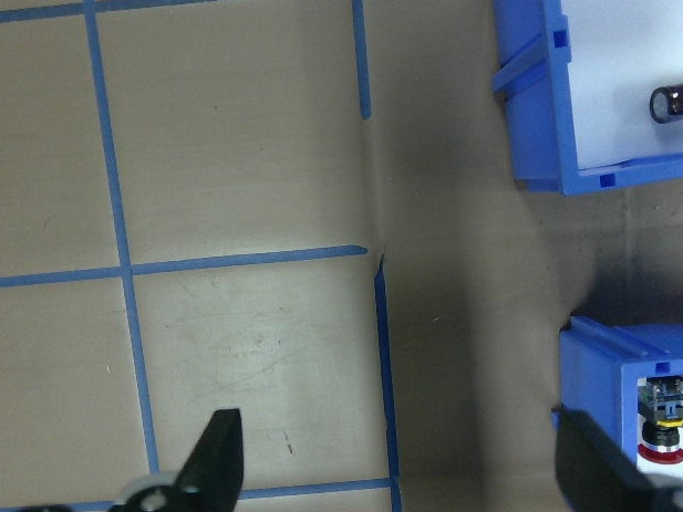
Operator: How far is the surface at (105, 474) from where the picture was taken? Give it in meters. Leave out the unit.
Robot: 0.518
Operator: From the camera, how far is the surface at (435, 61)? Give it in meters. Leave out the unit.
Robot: 0.461
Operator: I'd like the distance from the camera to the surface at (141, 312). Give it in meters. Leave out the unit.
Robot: 0.496
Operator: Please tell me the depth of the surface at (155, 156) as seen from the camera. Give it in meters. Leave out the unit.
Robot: 0.477
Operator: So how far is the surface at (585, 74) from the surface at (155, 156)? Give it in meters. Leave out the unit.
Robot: 0.391
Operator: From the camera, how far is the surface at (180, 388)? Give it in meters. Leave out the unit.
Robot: 0.505
